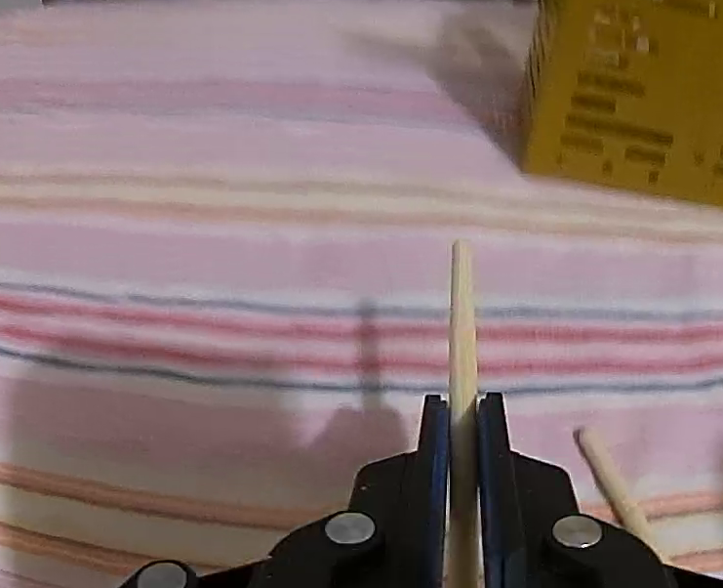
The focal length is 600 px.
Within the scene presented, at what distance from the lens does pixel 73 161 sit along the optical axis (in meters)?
0.256

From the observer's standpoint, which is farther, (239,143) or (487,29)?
(487,29)

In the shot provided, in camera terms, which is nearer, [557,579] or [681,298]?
[557,579]

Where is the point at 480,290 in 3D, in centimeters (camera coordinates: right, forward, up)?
(4.2, 21.2, 0.1)

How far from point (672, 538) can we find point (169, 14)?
397 millimetres

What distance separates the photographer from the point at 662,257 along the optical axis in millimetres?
224

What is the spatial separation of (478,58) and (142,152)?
193 mm

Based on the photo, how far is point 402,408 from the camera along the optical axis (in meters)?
0.183

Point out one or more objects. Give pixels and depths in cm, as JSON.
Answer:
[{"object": "pink striped tablecloth", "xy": [121, 250], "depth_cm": 22.1}, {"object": "thin wooden chopstick", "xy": [462, 328], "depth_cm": 14.0}]

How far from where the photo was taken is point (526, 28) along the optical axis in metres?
0.349

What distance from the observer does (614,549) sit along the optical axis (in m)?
0.070

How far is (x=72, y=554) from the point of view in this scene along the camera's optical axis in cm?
14.8

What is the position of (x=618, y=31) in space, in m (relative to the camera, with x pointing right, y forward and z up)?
(0.097, 0.204, 0.103)

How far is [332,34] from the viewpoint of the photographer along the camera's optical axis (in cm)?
33.6

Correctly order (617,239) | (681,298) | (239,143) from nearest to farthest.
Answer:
(681,298)
(617,239)
(239,143)

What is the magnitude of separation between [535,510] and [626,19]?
7.71 inches

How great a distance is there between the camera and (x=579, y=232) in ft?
0.767

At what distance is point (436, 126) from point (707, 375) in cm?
16.8
